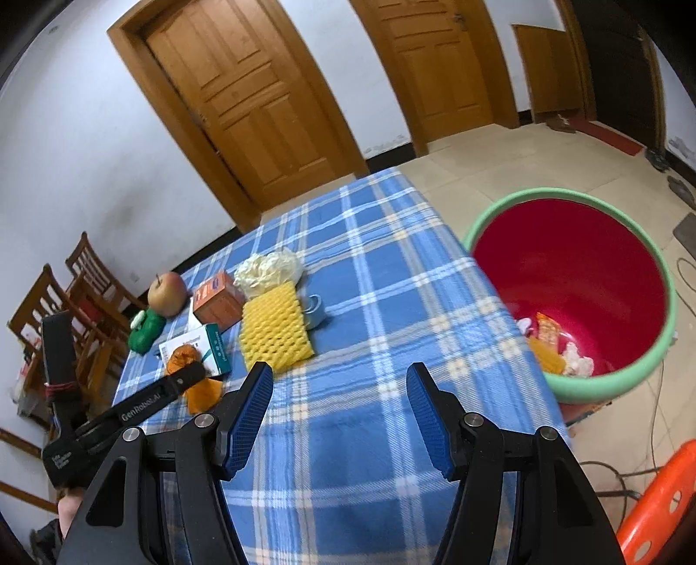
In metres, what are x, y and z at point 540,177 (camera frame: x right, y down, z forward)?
(1.030, -0.623, 1.011)

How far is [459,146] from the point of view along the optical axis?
4.959 ft

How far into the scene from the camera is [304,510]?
129 millimetres

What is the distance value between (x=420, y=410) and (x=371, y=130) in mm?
1742

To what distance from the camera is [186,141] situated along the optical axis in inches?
49.21

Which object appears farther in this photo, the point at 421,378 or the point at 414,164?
the point at 414,164

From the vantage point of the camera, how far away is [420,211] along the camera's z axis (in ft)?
0.903

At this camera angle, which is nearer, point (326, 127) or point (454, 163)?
point (454, 163)

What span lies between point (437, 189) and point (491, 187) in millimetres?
292

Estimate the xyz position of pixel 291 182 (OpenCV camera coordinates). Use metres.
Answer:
(-0.374, -0.850, 1.839)

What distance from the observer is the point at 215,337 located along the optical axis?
232mm

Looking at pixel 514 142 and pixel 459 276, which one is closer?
pixel 459 276

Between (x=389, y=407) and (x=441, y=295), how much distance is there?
0.093 m

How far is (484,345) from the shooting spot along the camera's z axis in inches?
6.15

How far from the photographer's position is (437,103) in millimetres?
1498

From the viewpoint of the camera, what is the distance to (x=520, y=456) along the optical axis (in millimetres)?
57

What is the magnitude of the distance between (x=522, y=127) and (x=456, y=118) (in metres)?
0.555

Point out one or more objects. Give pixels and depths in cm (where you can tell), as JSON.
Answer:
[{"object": "red bin", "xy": [574, 287]}, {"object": "orange stool", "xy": [661, 500]}, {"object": "small blue cup", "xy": [316, 309], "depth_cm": 21.5}]
